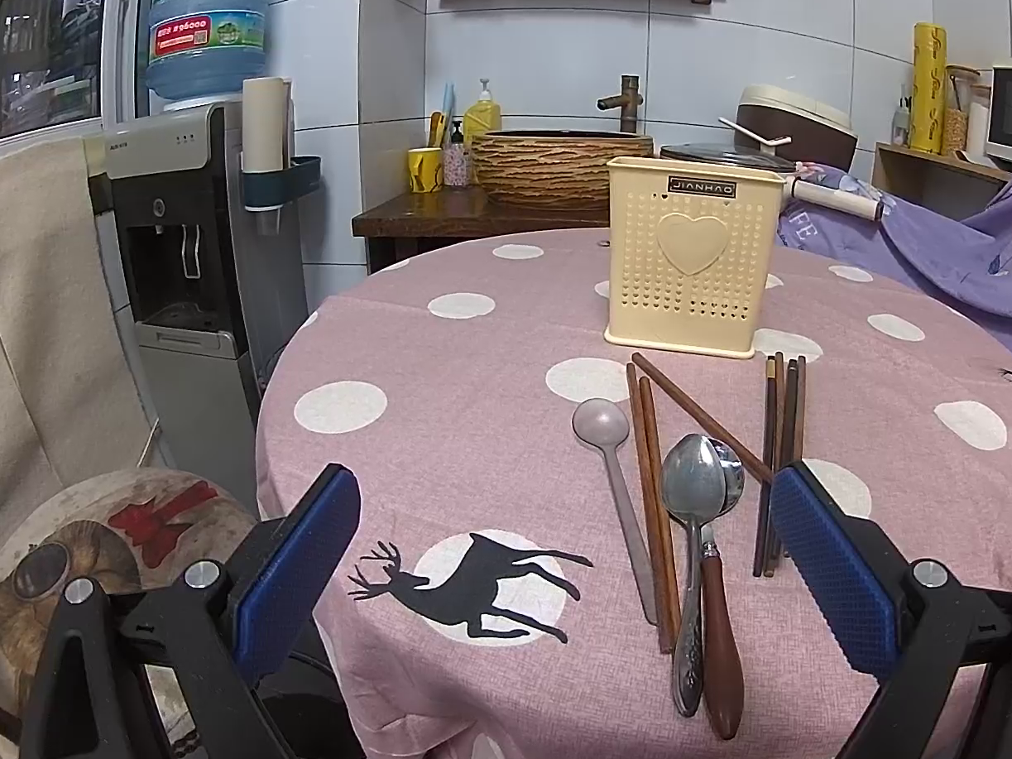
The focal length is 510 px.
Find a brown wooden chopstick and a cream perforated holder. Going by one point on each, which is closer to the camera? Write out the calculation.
Brown wooden chopstick: pixel (666, 571), depth ≈ 21.1 cm
Cream perforated holder: pixel (693, 227), depth ≈ 38.6 cm
Comparison: 21.1 < 38.6
Answer: brown wooden chopstick
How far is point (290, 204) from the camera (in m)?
0.95
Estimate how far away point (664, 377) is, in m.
0.38
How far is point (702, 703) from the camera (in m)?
0.15
